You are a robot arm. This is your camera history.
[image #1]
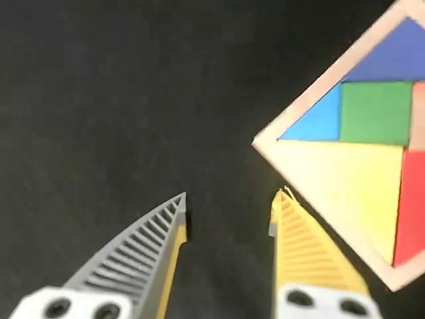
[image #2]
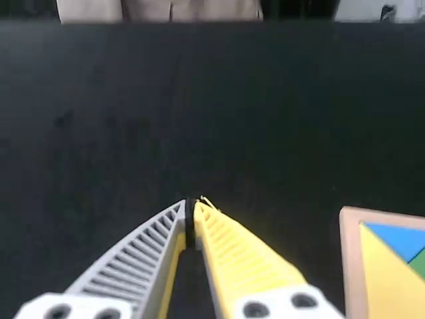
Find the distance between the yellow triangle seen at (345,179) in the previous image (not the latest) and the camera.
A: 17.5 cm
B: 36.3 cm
A
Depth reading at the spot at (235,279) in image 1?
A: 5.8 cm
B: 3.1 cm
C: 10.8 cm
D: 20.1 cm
D
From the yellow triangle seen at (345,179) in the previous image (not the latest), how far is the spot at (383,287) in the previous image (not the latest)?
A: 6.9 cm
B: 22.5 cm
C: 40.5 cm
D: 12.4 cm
A
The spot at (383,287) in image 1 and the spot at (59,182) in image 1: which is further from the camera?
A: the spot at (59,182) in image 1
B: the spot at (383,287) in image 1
A
